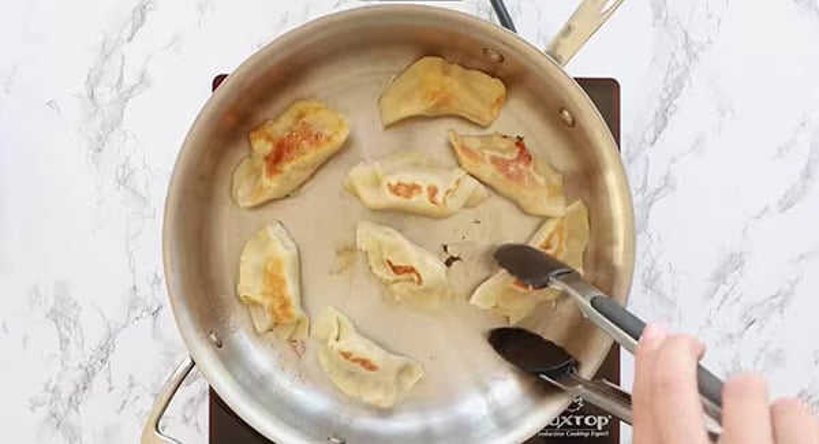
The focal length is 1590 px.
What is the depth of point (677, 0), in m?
1.060
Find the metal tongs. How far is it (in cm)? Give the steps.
Position in the image: (598, 312)
Endpoints: (508, 243), (721, 405)
Size in pixels = sqrt((721 - 508)^2 + (405 - 243)^2) = 268 px
True size ≈ 15.7 cm
Distance from the camera = focal length * true size / size in pixels = 1590 * 15.7 / 268 = 93.1 cm
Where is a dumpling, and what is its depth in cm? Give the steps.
Position in the image: (415, 186)
Endpoints: (347, 178), (487, 194)
Size in pixels = sqrt((487 - 347)^2 + (194 - 178)^2) = 141 px
True size ≈ 9.1 cm
Distance from the camera = focal length * true size / size in pixels = 1590 * 9.1 / 141 = 102.6 cm
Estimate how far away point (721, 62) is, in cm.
105.9
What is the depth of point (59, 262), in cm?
104.5
